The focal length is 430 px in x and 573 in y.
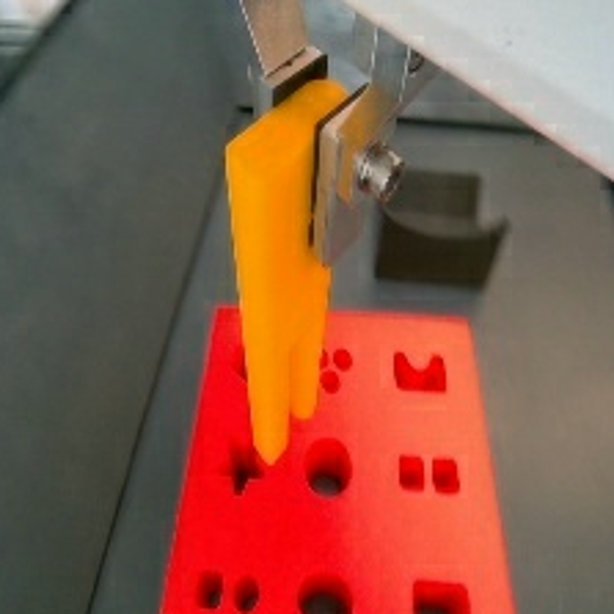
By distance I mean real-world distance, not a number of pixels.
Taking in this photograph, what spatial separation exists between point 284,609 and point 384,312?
24.8 centimetres

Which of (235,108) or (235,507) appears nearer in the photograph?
(235,507)

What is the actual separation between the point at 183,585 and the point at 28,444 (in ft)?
0.47

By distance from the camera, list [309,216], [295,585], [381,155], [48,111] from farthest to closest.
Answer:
1. [48,111]
2. [295,585]
3. [309,216]
4. [381,155]

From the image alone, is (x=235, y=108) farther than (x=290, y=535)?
Yes

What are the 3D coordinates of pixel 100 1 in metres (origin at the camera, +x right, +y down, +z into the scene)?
(-0.233, -0.260, 0.469)

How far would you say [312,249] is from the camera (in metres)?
0.15

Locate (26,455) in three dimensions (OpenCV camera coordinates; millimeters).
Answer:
(-211, 84, 312)

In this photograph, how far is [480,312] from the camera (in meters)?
0.46

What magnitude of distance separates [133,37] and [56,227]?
0.737ft

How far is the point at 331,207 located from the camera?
125 millimetres

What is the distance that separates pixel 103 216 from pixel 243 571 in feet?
0.93

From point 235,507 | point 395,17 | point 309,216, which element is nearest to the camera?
point 395,17

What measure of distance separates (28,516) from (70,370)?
0.09 meters

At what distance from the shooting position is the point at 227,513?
0.31 m

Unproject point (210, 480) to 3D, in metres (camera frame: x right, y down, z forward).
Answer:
(-0.073, 0.098, 0.322)

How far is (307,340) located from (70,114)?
1.179ft

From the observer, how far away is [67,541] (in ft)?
1.05

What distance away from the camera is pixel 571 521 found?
14.12 inches

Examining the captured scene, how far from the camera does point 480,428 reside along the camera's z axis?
344 millimetres

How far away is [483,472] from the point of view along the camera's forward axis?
327 mm

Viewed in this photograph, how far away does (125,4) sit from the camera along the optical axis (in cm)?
49.6

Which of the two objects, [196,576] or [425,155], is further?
[425,155]
